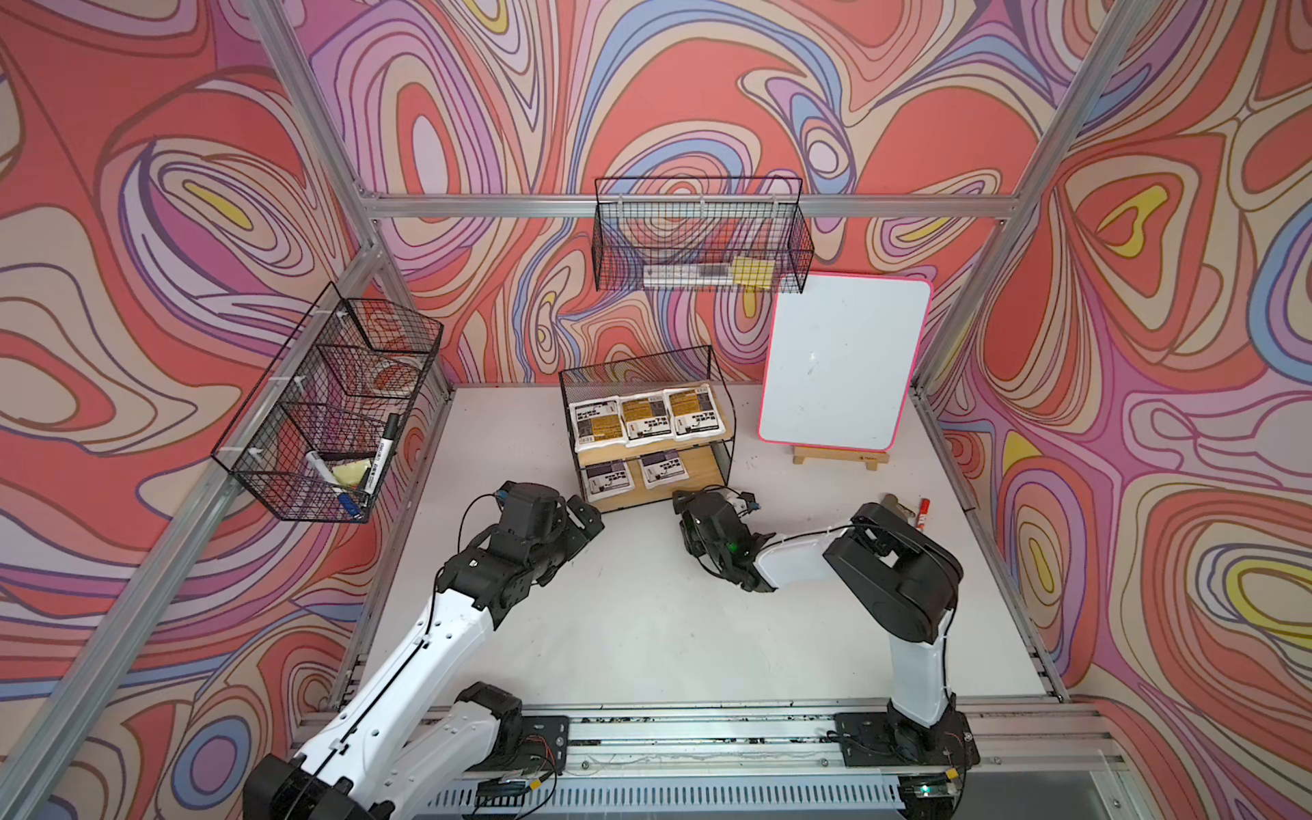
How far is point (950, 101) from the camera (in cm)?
80.9
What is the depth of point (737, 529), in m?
0.765
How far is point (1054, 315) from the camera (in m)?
0.851
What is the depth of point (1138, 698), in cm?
70.6
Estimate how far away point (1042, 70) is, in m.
0.776
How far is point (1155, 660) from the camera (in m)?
0.680
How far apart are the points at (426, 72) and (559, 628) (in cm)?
92.0
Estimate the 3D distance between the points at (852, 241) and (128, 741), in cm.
126.0
